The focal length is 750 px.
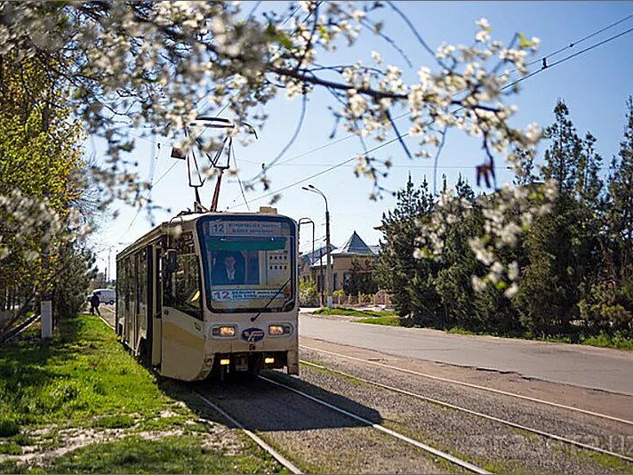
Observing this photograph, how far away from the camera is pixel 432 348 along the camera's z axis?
2337 cm

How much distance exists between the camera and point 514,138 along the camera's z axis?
3988 mm

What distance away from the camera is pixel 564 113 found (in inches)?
1046

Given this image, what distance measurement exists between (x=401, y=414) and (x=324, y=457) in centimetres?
269

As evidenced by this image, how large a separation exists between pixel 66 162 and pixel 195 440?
765 cm

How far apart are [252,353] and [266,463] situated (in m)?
4.69

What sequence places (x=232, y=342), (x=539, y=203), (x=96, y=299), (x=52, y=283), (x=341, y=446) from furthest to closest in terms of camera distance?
(x=96, y=299), (x=232, y=342), (x=341, y=446), (x=52, y=283), (x=539, y=203)

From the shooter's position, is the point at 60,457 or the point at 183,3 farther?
the point at 60,457

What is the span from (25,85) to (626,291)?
18746 mm

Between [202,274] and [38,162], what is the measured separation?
10.00 feet

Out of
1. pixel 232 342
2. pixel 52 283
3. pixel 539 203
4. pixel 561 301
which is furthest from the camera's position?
pixel 561 301

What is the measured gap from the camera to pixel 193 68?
4680mm

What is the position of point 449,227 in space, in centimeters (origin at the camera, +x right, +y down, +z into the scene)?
(86, -7, 488)

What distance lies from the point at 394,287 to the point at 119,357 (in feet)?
68.3

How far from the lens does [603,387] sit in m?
13.9

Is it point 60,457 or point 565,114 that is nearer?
point 60,457

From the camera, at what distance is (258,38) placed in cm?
392

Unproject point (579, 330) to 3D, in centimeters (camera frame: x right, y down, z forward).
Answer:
(888, 314, 2563)

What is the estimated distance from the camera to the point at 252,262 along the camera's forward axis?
40.3 ft

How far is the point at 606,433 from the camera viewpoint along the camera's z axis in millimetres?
9233

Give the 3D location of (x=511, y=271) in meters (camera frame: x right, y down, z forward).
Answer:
(1.08, 0.19, 4.18)

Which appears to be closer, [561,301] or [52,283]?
[52,283]

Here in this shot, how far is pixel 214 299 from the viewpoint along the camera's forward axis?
11944mm
